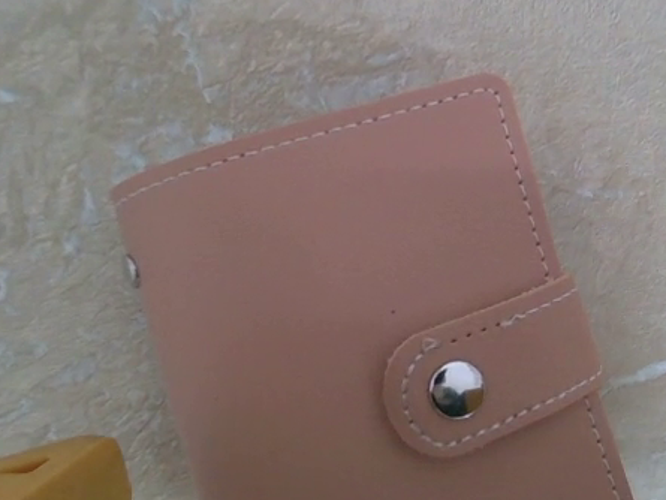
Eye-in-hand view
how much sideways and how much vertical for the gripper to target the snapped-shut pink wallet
Left 5 mm / up 18 mm.
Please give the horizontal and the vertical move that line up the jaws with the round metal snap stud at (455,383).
Right 7 mm / up 15 mm.
